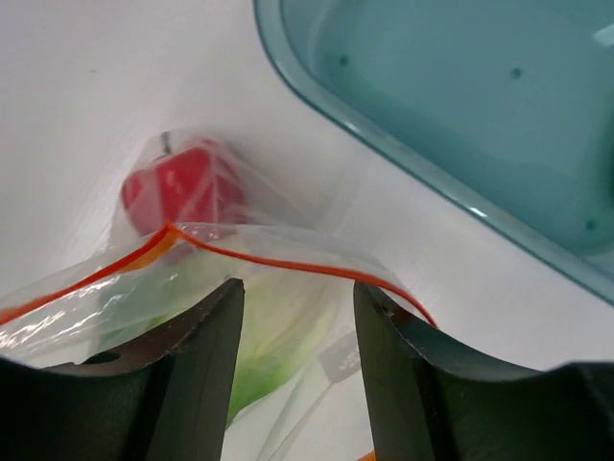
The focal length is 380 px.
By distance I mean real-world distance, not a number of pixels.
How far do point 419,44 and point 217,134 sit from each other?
17.6 centimetres

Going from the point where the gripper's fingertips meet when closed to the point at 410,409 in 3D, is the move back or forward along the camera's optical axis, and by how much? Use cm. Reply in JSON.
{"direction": "back", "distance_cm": 7.6}

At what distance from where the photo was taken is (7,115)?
0.979ft

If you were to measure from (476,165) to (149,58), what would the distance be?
27.4 centimetres

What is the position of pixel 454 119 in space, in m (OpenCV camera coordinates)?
(0.117, -0.091, 0.297)

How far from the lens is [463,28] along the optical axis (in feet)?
0.97

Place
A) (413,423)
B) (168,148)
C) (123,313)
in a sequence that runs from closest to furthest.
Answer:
(413,423), (123,313), (168,148)

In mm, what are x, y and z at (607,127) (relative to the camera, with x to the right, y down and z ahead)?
(240, -85, 297)

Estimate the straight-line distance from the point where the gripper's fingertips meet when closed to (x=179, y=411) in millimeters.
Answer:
79

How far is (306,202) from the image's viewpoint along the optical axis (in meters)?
0.30

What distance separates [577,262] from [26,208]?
437 mm

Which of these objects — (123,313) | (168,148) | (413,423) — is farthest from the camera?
(168,148)

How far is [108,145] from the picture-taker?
299 millimetres

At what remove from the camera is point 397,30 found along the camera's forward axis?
0.29 metres

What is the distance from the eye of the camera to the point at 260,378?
0.30 meters

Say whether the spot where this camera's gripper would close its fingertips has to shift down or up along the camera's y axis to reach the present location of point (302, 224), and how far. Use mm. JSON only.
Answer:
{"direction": "up", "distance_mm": 28}

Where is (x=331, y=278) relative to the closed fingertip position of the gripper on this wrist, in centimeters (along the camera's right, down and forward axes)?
(2.3, 1.5, 15.1)

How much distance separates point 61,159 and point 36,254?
0.08 m

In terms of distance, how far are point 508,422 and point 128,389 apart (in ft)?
0.17

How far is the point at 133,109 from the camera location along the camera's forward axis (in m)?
0.30

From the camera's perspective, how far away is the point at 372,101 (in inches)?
11.72

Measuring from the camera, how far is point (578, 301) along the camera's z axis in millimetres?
304

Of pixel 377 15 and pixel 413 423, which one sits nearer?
pixel 413 423

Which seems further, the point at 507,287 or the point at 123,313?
the point at 507,287

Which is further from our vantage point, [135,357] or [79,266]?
[79,266]

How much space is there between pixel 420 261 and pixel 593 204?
0.15 meters

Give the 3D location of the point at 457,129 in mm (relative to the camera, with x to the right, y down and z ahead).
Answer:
(120, -83, 298)
